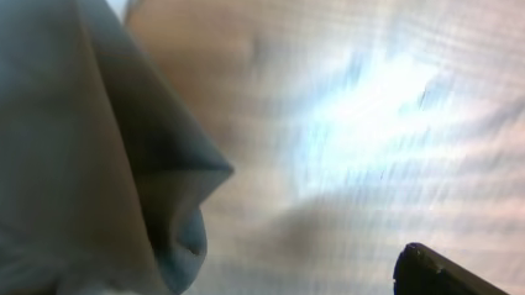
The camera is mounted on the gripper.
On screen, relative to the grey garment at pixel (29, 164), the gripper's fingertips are lower.
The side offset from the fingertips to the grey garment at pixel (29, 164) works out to 7 cm to the left.
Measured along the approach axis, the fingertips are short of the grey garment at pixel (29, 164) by 5 cm.
